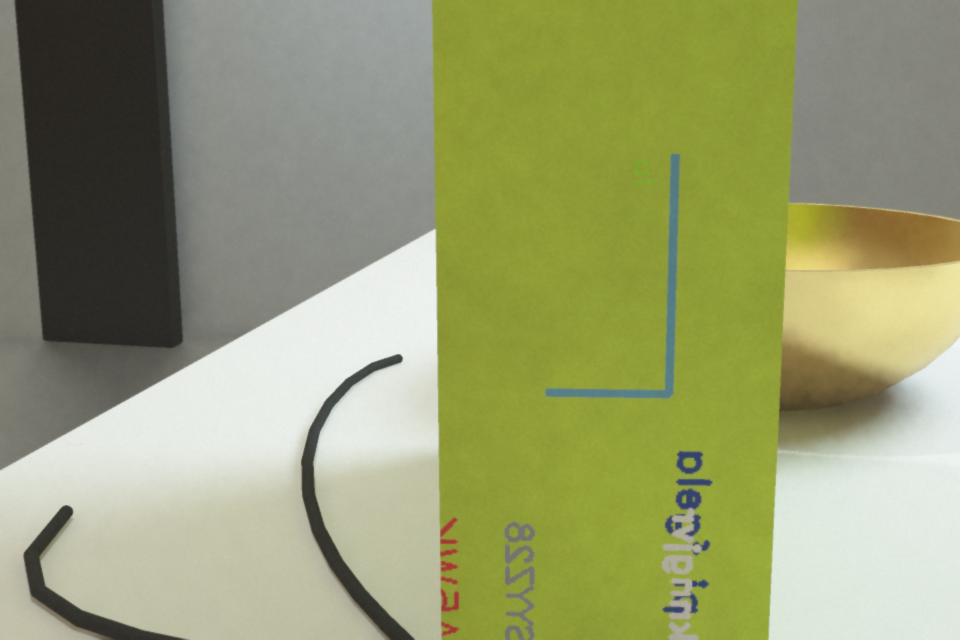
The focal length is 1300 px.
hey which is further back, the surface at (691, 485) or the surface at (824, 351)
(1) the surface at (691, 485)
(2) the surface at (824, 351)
2
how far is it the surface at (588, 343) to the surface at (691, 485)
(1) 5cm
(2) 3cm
2
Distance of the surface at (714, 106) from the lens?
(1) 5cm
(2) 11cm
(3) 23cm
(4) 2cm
3
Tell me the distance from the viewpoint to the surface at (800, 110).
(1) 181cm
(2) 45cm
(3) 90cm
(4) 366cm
4
